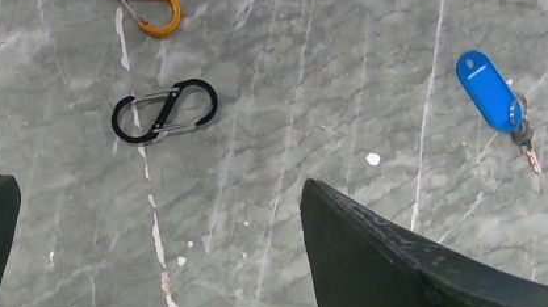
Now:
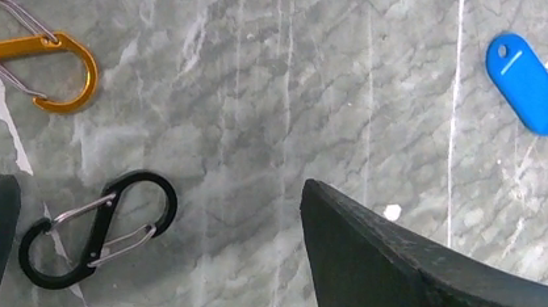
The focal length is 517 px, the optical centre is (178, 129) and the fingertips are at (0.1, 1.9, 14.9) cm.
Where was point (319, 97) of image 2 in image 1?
[326, 65]
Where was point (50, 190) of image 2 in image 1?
[138, 83]
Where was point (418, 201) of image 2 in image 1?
[394, 156]
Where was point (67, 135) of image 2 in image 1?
[154, 52]
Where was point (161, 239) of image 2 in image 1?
[202, 133]
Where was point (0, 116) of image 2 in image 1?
[117, 31]
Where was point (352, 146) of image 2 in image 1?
[346, 104]
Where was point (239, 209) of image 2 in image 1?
[259, 126]
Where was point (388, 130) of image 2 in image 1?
[375, 99]
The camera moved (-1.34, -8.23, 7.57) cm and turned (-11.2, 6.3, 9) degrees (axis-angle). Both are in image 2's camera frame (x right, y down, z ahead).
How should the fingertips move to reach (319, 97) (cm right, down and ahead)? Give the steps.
In image 1: (326, 65)
Lens distortion: small
Corrected for the turn = (326, 65) rotated by (11.2, -6.3, -9) degrees = (252, -57)
Parallax in y = -57 − 97 = -154 px
Pixels from centre = -57 − 129 = -186 px
Depth = (focal length × move down − pixels from centre × move ahead) ÷ parallax = (517 × (-8.23) − (-186) × 7.57) ÷ (-154) = (-4254.91 − (-1408.02)) ÷ (-154) = -2846.89 ÷ (-154) = 18.5 cm
Right of the camera = (x − centre x) × depth ÷ focal length = (319 − 178) × 18.5 ÷ 517 = 5.0 cm
Down from the camera = (y − centre y) × depth ÷ focal length = (97 − 129) × 18.5 ÷ 517 = -1.1 cm
Offset = (right, down, depth) − fingertips = (5.0, -1.1, 18.5) − (0.1, 1.9, 14.9) = (4.9, -3.0, 3.6) cm
Between the fingers? no
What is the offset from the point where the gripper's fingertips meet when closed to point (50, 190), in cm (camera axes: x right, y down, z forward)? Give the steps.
In image 1: (138, 83)
Lens distortion: small
Corrected for the turn = (138, 83) rotated by (11.2, -6.3, -9) degrees = (62, -11)
Parallax in y = -11 − 190 = -201 px
Pixels from centre = -11 − 129 = -140 px
Depth = (focal length × move down − pixels from centre × move ahead) ÷ parallax = (517 × (-8.23) − (-140) × 7.57) ÷ (-201) = (-4254.91 − (-1059.8)) ÷ (-201) = -3195.11 ÷ (-201) = 15.9 cm
Right of the camera = (x − centre x) × depth ÷ focal length = (50 − 178) × 15.9 ÷ 517 = -3.9 cm
Down from the camera = (y − centre y) × depth ÷ focal length = (190 − 129) × 15.9 ÷ 517 = 1.9 cm
Offset = (right, down, depth) − fingertips = (-3.9, 1.9, 15.9) − (0.1, 1.9, 14.9) = (-4.0, 0.0, 1.0) cm
Between the fingers? maybe
